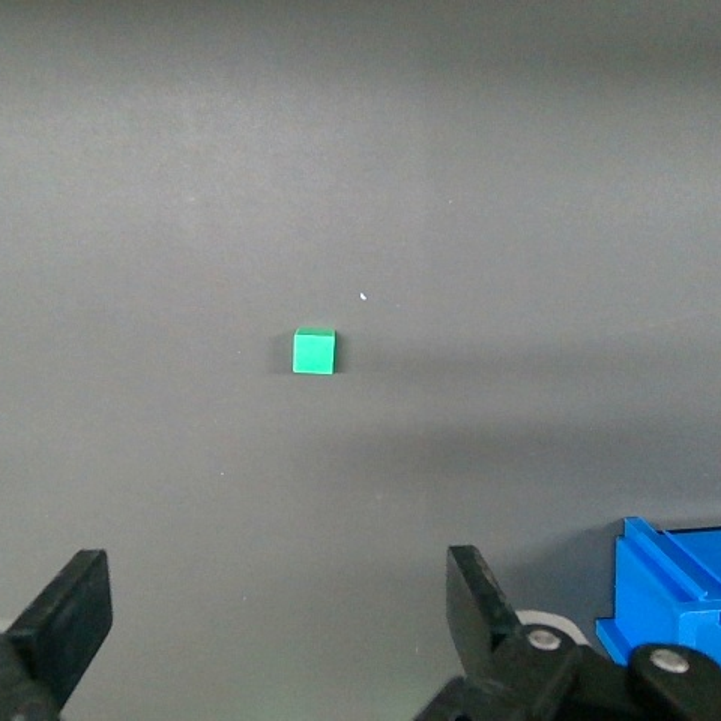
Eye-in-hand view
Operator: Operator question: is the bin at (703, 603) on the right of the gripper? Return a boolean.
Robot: True
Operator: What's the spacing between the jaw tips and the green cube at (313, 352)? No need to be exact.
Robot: 37 cm
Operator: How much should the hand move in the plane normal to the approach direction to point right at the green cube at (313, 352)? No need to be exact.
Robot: Right 1 cm / up 4 cm
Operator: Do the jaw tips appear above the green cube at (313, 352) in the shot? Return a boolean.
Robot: False
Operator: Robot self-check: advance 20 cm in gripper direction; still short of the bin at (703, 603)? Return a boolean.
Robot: True
